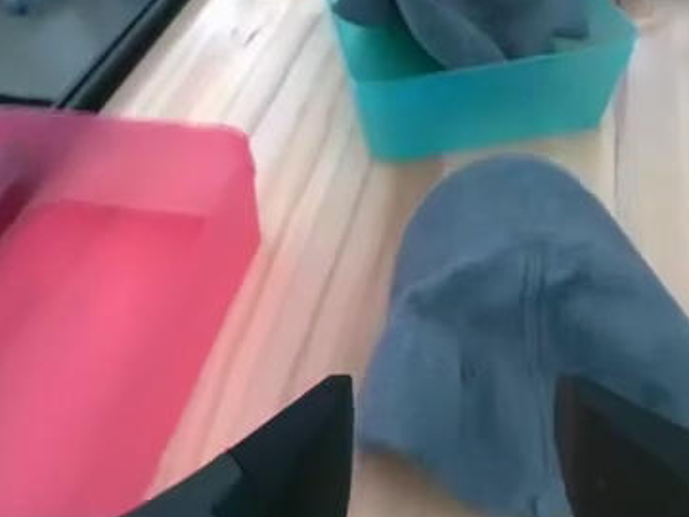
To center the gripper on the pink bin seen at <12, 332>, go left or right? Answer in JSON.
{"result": "left"}
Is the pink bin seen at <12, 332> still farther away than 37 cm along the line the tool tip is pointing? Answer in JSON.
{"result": false}
